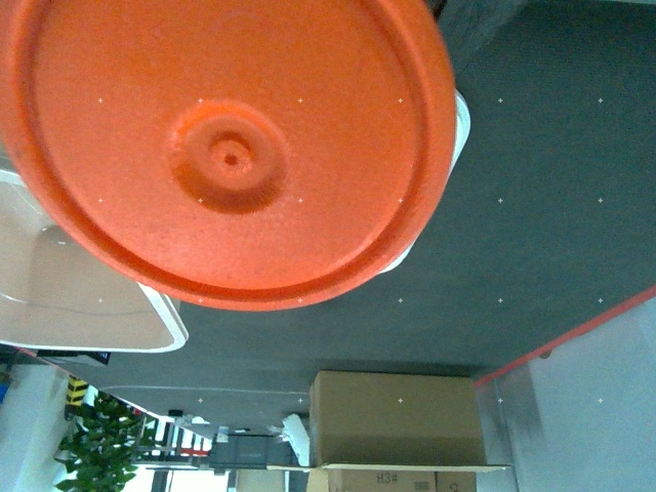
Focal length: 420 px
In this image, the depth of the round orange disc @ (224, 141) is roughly 7 centimetres.
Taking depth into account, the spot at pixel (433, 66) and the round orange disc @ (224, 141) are 4 centimetres apart.
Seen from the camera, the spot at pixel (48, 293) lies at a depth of 50 centimetres.
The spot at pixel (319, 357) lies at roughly 107 centimetres from the camera.
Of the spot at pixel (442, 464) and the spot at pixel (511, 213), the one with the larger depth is the spot at pixel (442, 464).
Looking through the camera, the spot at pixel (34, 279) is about 50 centimetres away.
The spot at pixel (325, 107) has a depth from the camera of 7 centimetres.
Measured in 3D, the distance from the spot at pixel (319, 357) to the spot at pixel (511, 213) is 71 centimetres.
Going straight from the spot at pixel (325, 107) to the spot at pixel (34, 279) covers 56 centimetres.
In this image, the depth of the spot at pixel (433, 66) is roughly 7 centimetres.
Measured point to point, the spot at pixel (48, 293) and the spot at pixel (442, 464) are 98 centimetres apart.
